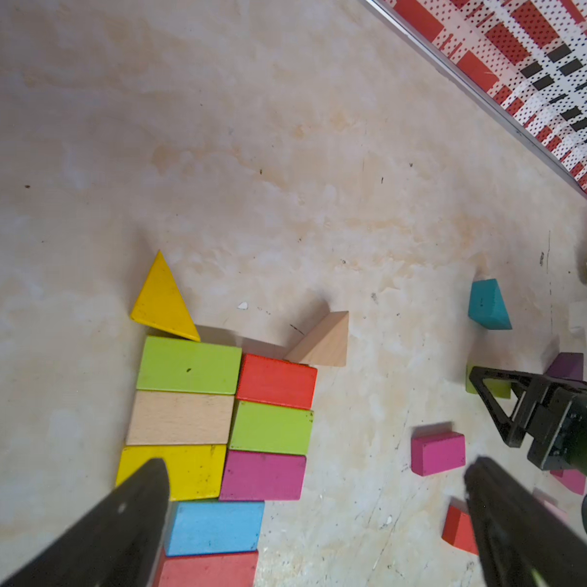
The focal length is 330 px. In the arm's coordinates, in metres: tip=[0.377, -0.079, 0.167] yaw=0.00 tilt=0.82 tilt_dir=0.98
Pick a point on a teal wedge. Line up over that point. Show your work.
Teal wedge: at (486, 304)
Where the gripper would land: (206, 409)
Error right in the picture ≈ 0.290 m
Error up in the picture ≈ 0.082 m
Picture right, in the arm's axes = (cos(yaw), sin(yaw)) = (cos(0.00), sin(0.00)) = (1.000, 0.000)
Picture up, in the arm's axes = (-sin(yaw), cos(yaw)) = (0.000, 1.000)
Move = error right · picture right + error up · picture up = 0.290 · (1.000, 0.000) + 0.082 · (0.000, 1.000) = (0.290, 0.082) m
Goal = tip + move = (0.377, -0.079) + (0.290, 0.082) = (0.667, 0.003) m
Distance to move = √(0.290² + 0.082²) = 0.301 m
Lined up before the move (within 0.02 m)? 0.301 ≥ 0.02, so no
